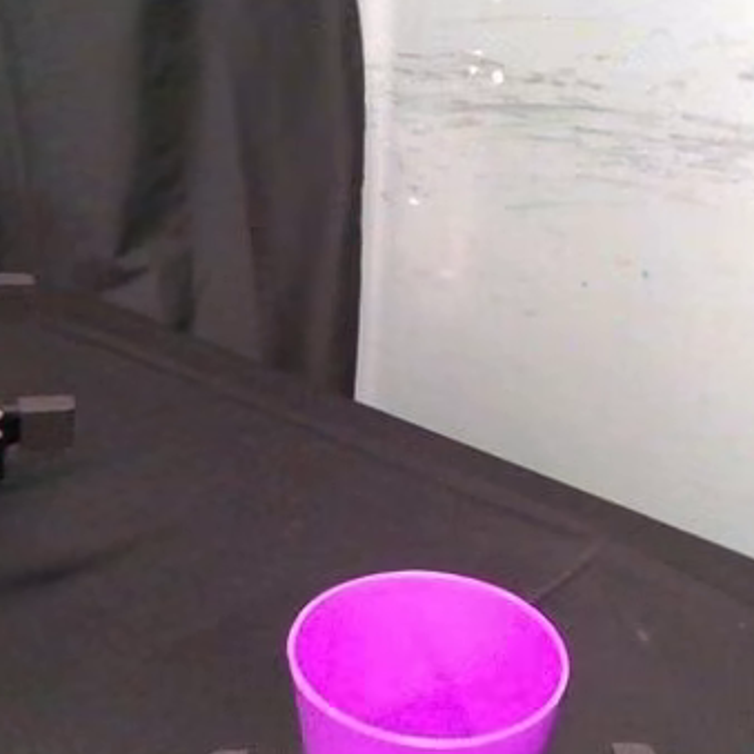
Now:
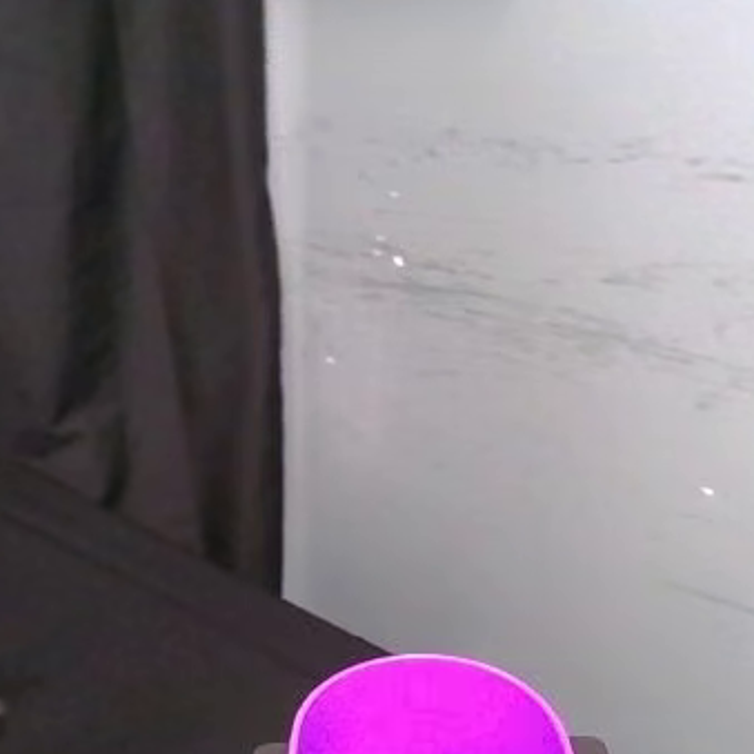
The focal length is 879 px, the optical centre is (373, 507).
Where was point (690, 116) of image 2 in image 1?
out of view
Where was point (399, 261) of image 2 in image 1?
[497, 77]
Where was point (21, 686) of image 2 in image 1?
[84, 464]
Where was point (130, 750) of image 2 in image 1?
[207, 524]
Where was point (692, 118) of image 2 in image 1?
out of view
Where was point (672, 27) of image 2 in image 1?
out of view
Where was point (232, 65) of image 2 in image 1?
out of view
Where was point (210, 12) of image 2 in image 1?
out of view
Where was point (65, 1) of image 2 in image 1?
out of view
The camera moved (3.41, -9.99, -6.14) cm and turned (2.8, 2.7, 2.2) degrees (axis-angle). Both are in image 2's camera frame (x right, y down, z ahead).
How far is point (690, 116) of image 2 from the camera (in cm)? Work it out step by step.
In image 1: out of view, so can't triangulate
Estimated depth ≈ 61.4 cm
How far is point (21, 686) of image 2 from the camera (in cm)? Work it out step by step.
In image 1: (84, 464)
Lens distortion: small
With the camera's turn undone = (84, 464) rotated by (-2.8, -2.7, -2.2) degrees = (37, 519)
Parallax in y = 519 − 686 = -167 px
Pixels from centre = 519 − 507 = 12 px
Depth = (focal length × move down − pixels from centre × move ahead) ÷ parallax = (879 × (-9.99) − 12 × (-6.14)) ÷ (-167) = (-8781.21 − (-73.68)) ÷ (-167) = -8707.53 ÷ (-167) = 52.1 cm
